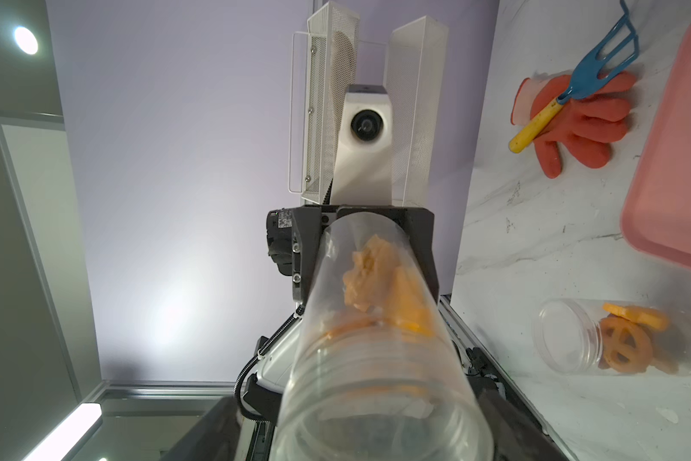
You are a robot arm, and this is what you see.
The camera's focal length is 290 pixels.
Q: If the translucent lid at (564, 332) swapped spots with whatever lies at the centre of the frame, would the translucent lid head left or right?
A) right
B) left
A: B
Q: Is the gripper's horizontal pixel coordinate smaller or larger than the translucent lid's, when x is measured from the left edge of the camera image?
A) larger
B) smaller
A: B
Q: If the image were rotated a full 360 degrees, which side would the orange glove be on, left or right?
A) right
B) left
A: A
